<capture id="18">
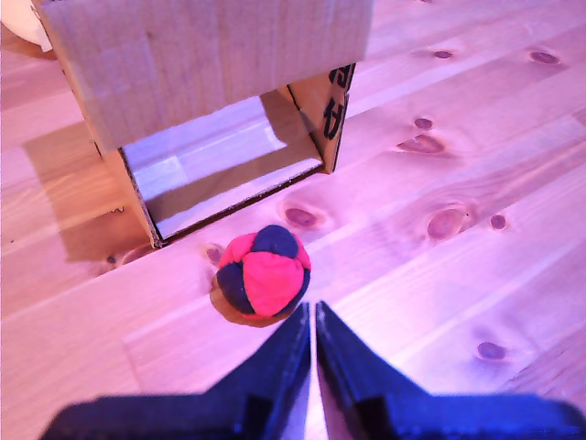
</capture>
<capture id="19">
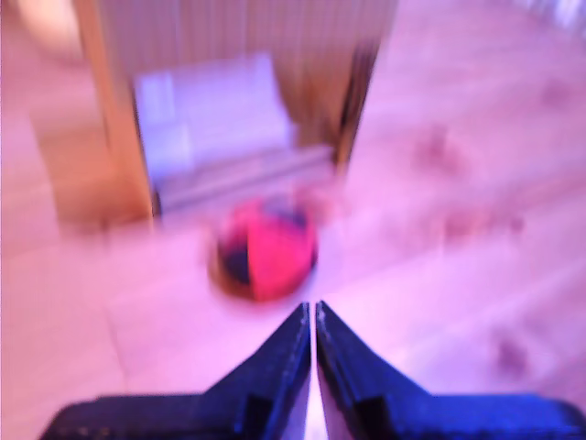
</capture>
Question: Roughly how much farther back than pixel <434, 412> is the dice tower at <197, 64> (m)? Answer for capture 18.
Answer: 0.133 m

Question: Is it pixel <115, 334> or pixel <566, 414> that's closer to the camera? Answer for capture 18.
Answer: pixel <566, 414>

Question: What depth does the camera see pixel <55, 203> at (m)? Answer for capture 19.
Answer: 0.263 m

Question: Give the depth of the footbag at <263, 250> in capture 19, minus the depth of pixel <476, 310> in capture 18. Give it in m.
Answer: -0.060 m

